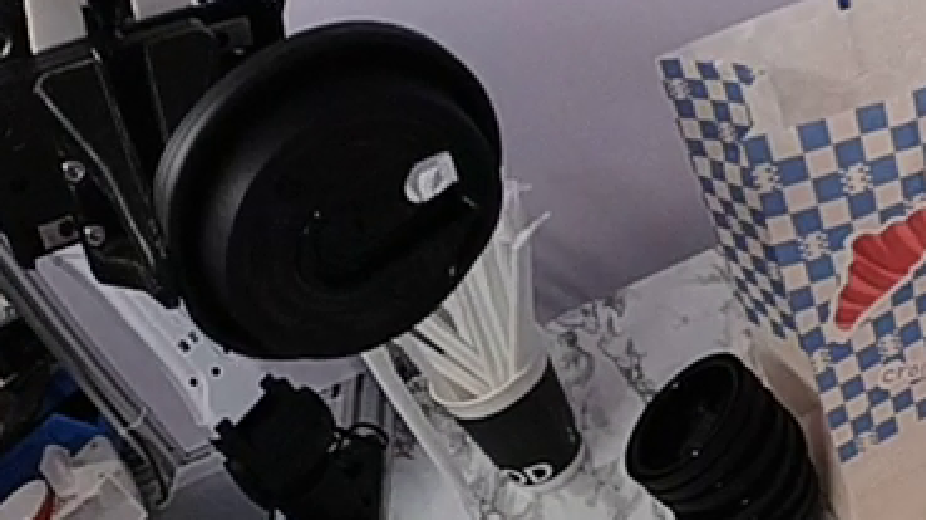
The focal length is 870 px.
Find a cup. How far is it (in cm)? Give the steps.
Pixel: (523, 425)
Edge pixels: (477, 445), (571, 409)
Size in pixels = √((571 − 477)² + (445 − 409)²) = 101 px
Real size ≈ 7.1 cm
Depth = focal length × real size / size in pixels = 870 × 7.1 / 101 = 61.2 cm
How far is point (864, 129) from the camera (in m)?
0.304
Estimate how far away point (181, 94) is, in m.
0.211
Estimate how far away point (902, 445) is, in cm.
40.1
